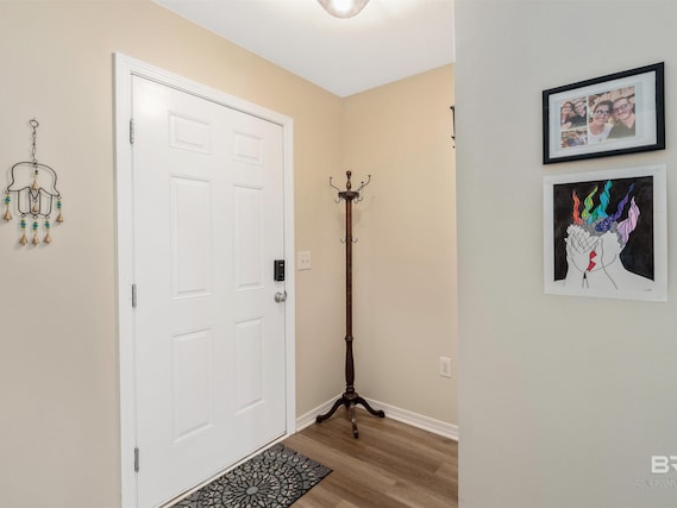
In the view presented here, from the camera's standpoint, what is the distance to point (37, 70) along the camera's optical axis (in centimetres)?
136

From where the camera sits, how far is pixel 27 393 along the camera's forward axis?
135 centimetres

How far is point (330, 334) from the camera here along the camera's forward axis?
2640 millimetres

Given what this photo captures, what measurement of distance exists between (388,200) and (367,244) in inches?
14.3

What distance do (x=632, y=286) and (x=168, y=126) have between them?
1.94m

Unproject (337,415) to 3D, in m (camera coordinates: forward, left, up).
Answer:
(2.56, 0.01, -1.18)

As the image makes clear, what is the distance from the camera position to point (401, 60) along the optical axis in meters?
2.18

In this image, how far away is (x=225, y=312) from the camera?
199cm

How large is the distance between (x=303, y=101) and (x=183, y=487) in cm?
237

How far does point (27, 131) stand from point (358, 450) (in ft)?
7.30

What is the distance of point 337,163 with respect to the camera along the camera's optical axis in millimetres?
2705

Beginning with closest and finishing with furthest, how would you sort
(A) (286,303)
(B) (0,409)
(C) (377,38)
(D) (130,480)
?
(B) (0,409), (D) (130,480), (C) (377,38), (A) (286,303)

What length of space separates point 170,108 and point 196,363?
1.29 metres

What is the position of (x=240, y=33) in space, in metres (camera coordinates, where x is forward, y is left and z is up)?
(1.92, 0.53, 1.19)

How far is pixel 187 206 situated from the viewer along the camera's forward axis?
1805mm

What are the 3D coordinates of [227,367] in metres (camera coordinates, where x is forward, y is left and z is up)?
(1.99, 0.62, -0.64)

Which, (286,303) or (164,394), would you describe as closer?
(164,394)

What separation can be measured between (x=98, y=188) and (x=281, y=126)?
1138 millimetres

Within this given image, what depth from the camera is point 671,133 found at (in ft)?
2.83

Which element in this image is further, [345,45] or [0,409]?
[345,45]

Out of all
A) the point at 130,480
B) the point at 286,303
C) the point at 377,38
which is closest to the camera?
the point at 130,480

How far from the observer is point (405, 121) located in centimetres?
242
